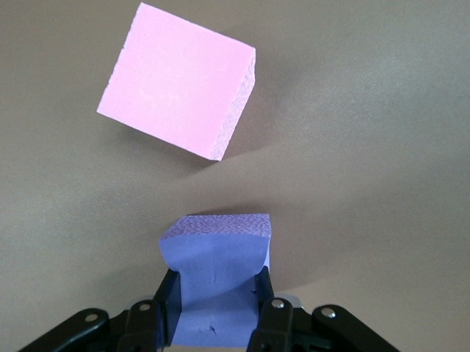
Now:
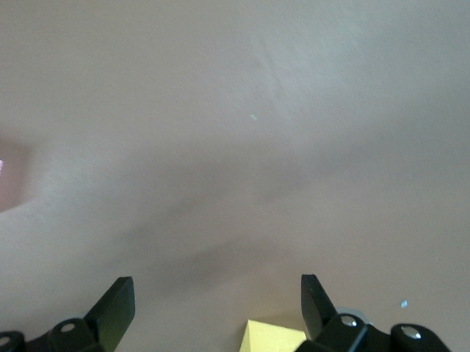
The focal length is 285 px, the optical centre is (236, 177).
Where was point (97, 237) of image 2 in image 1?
[369, 204]
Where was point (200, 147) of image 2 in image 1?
out of view
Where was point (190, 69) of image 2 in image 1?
out of view
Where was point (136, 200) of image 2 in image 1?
[434, 156]
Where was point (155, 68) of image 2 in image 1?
out of view
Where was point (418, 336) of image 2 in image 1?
on the gripper
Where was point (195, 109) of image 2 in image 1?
out of view
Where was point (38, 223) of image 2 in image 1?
[291, 177]
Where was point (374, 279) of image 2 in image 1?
out of view
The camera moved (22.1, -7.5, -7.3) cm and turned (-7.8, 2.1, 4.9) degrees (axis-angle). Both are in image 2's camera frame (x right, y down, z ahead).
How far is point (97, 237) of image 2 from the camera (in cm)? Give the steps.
In image 1: (369, 204)
Lens distortion: small
With the camera's turn undone = (369, 204) rotated by (7.8, -2.1, -4.9) degrees = (357, 154)
Shift in x = 357 - 97 = 260 px
Pixels from centre = 357 - 236 = 121 px
Depth = (focal length × move right - pixels from centre × move ahead) / shift = (285 × 22.1 - 121 × (-7.3)) / 260 = (6298.5 - (-883.3)) / 260 = 7181.8 / 260 = 27.6 cm
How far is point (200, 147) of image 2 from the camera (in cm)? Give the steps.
In image 1: out of view, so can't triangulate
Depth by eye ≈ 25.9 cm
